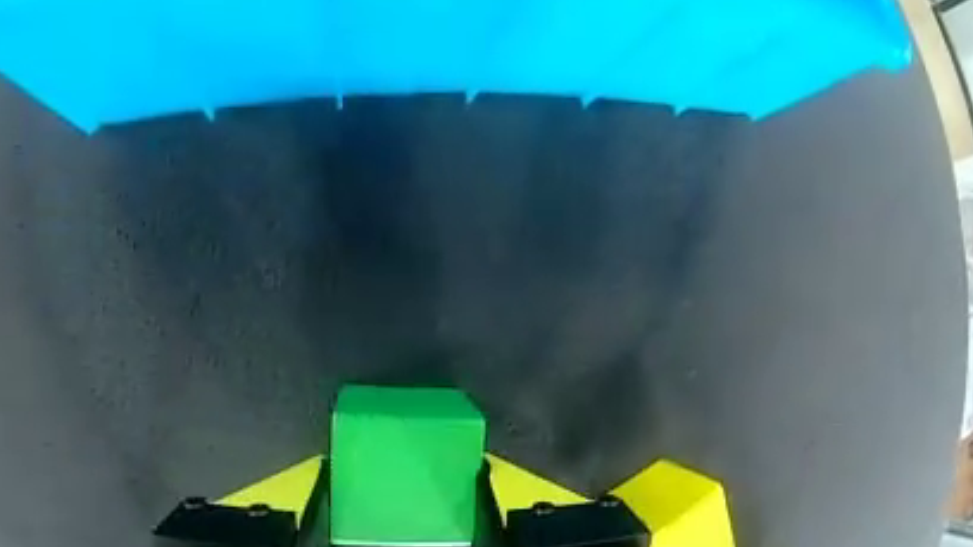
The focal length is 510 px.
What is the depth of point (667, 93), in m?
0.127
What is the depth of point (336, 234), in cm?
12.1
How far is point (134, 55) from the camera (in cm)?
8.3
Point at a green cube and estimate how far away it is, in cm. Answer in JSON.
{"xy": [407, 445], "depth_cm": 9.3}
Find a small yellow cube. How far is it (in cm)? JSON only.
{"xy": [681, 505], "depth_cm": 10.1}
